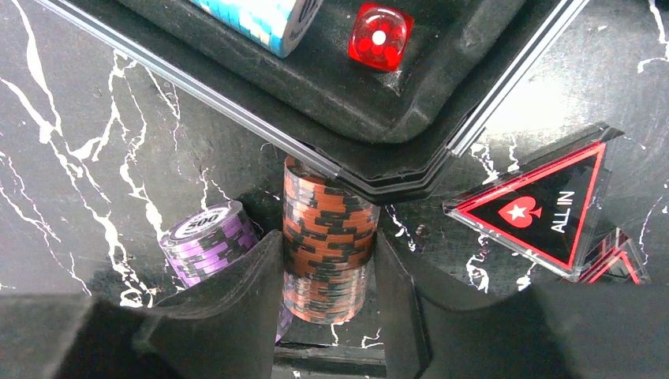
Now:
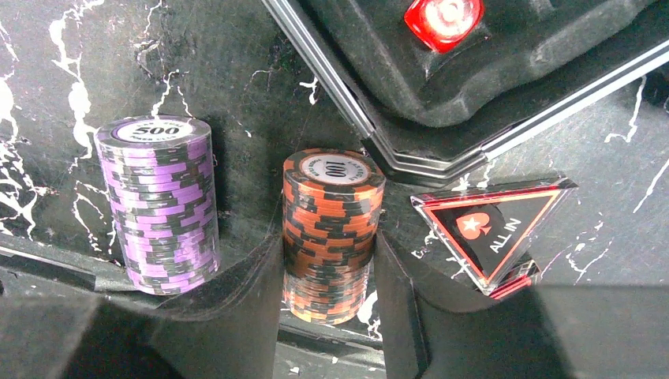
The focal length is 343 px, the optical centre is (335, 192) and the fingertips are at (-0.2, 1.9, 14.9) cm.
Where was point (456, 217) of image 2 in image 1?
[497, 210]
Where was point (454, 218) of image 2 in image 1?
[495, 211]
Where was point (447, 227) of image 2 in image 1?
[492, 222]
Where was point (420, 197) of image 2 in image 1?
[452, 201]
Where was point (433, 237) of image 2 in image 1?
[485, 236]
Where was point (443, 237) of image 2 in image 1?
[494, 233]
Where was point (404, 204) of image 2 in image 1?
[440, 213]
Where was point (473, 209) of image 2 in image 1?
[512, 196]
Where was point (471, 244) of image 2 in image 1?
[528, 232]
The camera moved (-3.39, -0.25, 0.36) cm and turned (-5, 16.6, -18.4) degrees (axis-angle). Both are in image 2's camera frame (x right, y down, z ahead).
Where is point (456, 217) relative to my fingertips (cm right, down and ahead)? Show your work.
In image 1: (497, 210)
Lens distortion: small
Corrected for the turn = (497, 210) rotated by (5, -16.6, 18.4) degrees = (380, 211)
Disparity in x = 380 - 456 = -76 px
Pixels from centre = 380 - 335 = 45 px
Depth = (focal length * move right - pixels from centre * move ahead) / disparity = (343 * (-3.39) - 45 * 0.36) / (-76) = (-1162.77 - 16.2) / (-76) = -1178.97 / (-76) = 15.5 cm
Right of the camera = (x - centre x) * depth / focal length = (456 - 335) * 15.5 / 343 = 5.5 cm
Down from the camera = (y - centre y) * depth / focal length = (217 - 192) * 15.5 / 343 = 1.1 cm
From the fingertips = (right, down, depth) - fingertips = (5.5, 1.1, 15.5) - (-0.2, 1.9, 14.9) = (5.7, -0.8, 0.6) cm
Is that point where the fingertips would close? no
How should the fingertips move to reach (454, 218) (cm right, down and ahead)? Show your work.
In image 1: (495, 211)
Lens distortion: small
Corrected for the turn = (495, 211) rotated by (5, -16.6, 18.4) degrees = (379, 211)
Disparity in x = 379 - 454 = -75 px
Pixels from centre = 379 - 335 = 44 px
Depth = (focal length * move right - pixels from centre * move ahead) / disparity = (343 * (-3.39) - 44 * 0.36) / (-75) = (-1162.77 - 15.84) / (-75) = -1178.61 / (-75) = 15.7 cm
Right of the camera = (x - centre x) * depth / focal length = (454 - 335) * 15.7 / 343 = 5.4 cm
Down from the camera = (y - centre y) * depth / focal length = (218 - 192) * 15.7 / 343 = 1.2 cm
From the fingertips = (right, down, depth) - fingertips = (5.4, 1.2, 15.7) - (-0.2, 1.9, 14.9) = (5.6, -0.7, 0.8) cm
Is that point where the fingertips would close? no
